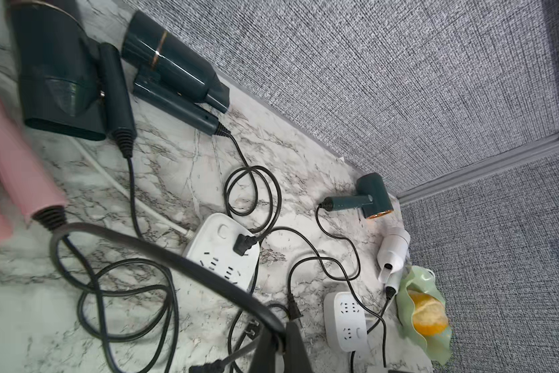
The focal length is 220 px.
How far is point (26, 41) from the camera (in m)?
0.22
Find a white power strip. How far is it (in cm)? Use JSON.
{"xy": [208, 250], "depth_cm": 29.4}
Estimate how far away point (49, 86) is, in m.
0.23
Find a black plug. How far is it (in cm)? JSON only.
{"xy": [246, 241], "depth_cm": 31.2}
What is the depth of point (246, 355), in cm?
7.2
